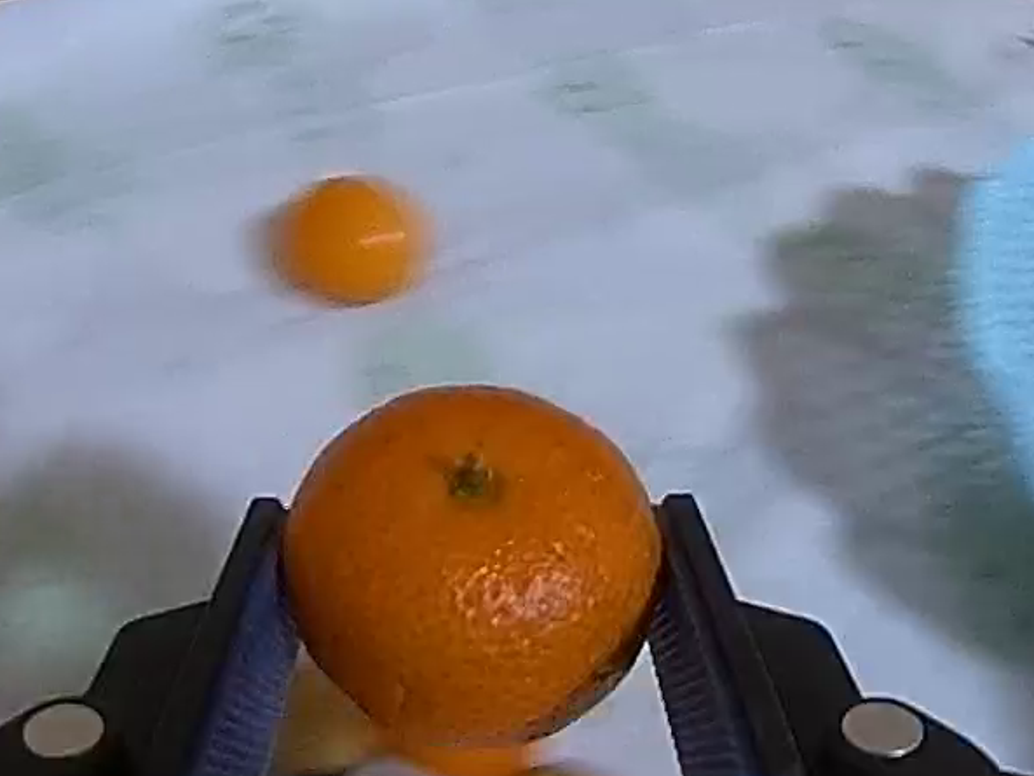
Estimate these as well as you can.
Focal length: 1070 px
**Question:** If fog creeps into the image from the bottom edge, which of the large orange at (468,551) or the small orange at (353,238) is swallowed first?
**Answer:** the large orange

**Question:** In photo terms, if a rope tied to the small orange at (353,238) is pulled rightwards, does the small orange at (353,238) move away from the centre or toward the centre?
**Answer:** toward the centre

**Question:** Suppose a person claims the small orange at (353,238) is farther from the lens than the large orange at (468,551). Is that person right or wrong?
**Answer:** right

**Question:** If the photo is rotated 90 degrees clockwise, which ends up farther left: the small orange at (353,238) or the large orange at (468,551)?
**Answer:** the large orange

